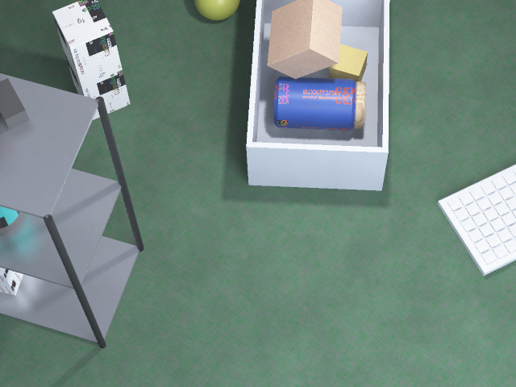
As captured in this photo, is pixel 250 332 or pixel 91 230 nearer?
pixel 91 230

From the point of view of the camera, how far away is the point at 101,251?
5.542 feet

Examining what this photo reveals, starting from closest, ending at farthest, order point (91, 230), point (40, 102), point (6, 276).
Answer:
point (40, 102) < point (91, 230) < point (6, 276)

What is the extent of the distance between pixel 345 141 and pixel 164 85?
11.86 inches

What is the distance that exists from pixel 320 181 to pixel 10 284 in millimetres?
473

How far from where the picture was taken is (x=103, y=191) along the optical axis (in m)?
1.499

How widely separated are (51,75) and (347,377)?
0.673 metres

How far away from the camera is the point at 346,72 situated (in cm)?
176.7

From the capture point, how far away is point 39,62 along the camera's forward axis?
184.4cm

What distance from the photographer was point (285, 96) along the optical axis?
5.625 feet

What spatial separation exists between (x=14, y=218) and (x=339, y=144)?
21.12 inches

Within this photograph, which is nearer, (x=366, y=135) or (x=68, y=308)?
(x=68, y=308)

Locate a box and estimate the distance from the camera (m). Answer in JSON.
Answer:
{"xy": [305, 37], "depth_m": 1.648}

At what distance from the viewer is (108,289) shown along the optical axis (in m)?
1.662

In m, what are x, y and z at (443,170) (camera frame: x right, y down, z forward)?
(0.279, -0.035, 1.743)

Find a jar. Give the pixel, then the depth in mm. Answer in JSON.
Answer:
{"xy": [319, 103], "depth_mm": 1712}

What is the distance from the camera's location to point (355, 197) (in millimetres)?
1725

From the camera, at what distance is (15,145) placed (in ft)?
4.244

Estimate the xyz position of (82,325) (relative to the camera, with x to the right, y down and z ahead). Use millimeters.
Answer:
(-249, 187, 1639)
